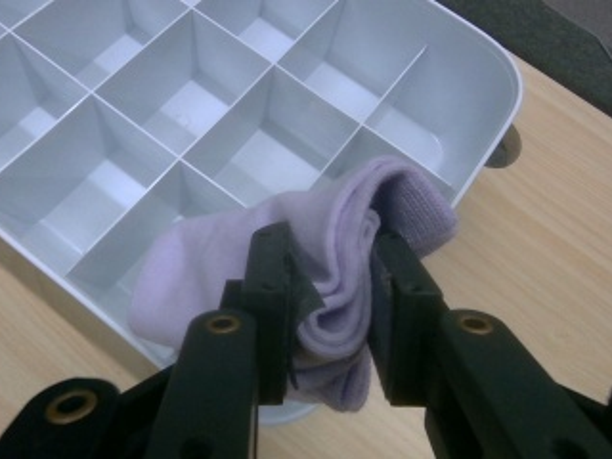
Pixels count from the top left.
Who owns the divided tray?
I can't tell from the photo.
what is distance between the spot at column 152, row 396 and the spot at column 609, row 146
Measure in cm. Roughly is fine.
It's about 37 cm.
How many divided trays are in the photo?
There is one divided tray.
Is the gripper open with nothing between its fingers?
No, the gripper has a light purple fabric item between its fingers.
